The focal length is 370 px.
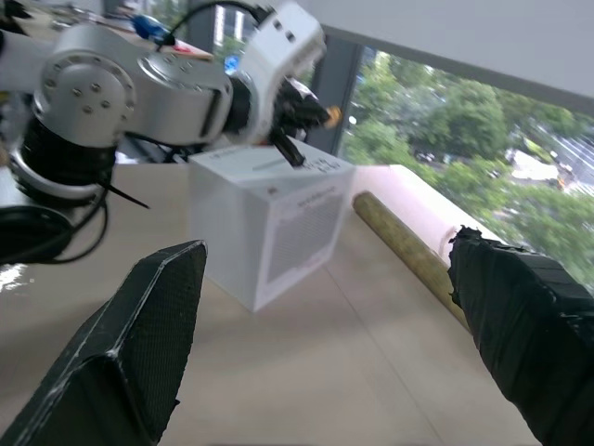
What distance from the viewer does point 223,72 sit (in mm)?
284

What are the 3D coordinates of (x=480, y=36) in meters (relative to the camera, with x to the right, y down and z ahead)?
(0.282, -0.274, 0.542)

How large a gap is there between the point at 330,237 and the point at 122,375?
0.429 m

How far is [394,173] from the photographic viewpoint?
0.846 m

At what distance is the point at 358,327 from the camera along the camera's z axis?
0.423 metres

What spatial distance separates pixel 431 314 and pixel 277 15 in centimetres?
37.9

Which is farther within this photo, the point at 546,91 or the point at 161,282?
the point at 546,91

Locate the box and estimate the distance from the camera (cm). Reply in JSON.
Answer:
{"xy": [269, 224], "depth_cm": 35.1}

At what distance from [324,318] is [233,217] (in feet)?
0.523

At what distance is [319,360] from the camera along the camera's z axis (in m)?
0.374

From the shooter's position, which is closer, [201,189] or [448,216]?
[201,189]

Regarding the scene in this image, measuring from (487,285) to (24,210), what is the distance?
0.947 ft

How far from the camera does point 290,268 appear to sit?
42.3cm

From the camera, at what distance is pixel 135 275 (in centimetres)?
7.4

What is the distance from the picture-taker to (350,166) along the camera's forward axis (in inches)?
17.48

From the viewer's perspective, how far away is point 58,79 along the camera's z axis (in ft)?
0.698

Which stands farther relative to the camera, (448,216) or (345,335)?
(448,216)

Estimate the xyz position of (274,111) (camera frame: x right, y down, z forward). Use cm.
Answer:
(-1.5, -9.8, 33.1)

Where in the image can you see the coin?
(330, 114)
